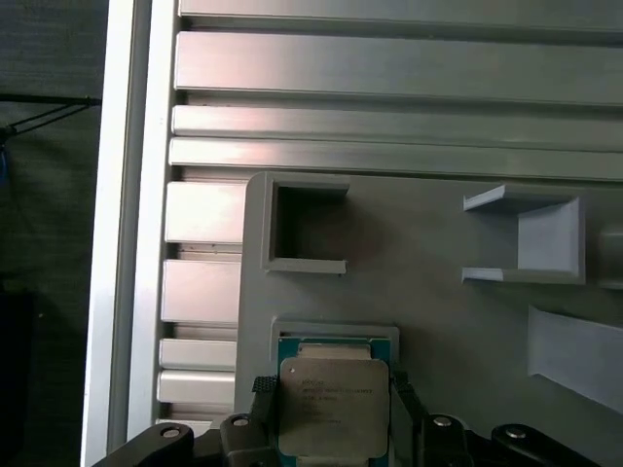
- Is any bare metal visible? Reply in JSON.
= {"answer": true}
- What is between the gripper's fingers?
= a computer processor
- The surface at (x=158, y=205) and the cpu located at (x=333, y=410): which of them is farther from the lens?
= surface at (x=158, y=205)
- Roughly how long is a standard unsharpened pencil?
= about 19 cm
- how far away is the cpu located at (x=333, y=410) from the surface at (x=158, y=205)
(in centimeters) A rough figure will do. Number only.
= 13
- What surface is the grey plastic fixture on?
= a ridged metal surface
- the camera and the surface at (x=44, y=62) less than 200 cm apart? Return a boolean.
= true
